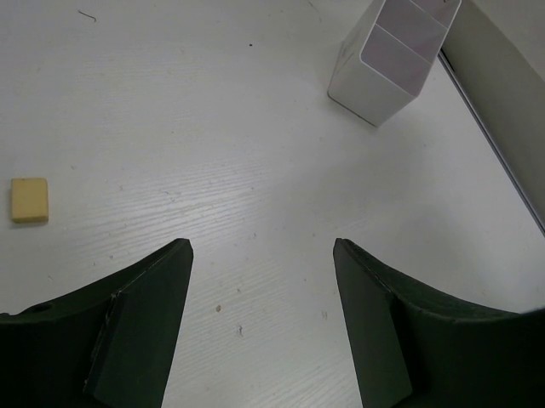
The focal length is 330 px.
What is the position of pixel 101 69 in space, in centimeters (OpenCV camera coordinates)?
(-17.0, -13.8, 32.5)

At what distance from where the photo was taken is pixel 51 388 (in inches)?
2.41

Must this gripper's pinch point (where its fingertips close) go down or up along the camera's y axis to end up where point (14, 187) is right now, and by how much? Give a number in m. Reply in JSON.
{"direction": "up", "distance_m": 0.032}

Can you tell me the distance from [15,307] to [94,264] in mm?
55

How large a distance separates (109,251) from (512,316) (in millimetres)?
281

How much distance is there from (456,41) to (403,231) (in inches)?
19.36

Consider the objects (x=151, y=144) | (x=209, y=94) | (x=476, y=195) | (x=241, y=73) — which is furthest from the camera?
(x=476, y=195)

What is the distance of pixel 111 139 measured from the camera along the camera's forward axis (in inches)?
11.95

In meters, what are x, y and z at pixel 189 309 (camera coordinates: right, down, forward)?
(-0.072, 0.085, 0.279)

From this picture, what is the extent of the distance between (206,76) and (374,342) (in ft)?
1.172

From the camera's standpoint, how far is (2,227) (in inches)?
9.60

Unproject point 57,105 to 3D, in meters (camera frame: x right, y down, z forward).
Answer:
(-0.194, -0.092, 0.294)

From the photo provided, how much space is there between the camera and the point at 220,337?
0.282m

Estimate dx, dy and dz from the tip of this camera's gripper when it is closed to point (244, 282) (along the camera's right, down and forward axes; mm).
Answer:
(-22, 52, 159)

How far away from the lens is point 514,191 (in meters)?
0.575

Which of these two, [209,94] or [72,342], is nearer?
[72,342]

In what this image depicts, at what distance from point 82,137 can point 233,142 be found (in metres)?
0.144

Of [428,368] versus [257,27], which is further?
[257,27]

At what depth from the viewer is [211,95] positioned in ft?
1.216

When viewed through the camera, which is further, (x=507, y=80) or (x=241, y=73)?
(x=507, y=80)

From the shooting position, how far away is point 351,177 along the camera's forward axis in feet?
1.369

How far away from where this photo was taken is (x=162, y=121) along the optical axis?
33.2 centimetres

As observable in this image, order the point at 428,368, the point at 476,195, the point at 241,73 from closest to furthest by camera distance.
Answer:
the point at 428,368 → the point at 241,73 → the point at 476,195

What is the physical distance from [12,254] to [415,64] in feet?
1.542

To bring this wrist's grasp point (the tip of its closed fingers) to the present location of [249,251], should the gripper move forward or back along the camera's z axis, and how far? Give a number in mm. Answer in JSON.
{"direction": "forward", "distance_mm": 173}

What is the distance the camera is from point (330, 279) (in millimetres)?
350

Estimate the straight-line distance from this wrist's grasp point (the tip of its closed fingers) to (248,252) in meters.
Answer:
0.175
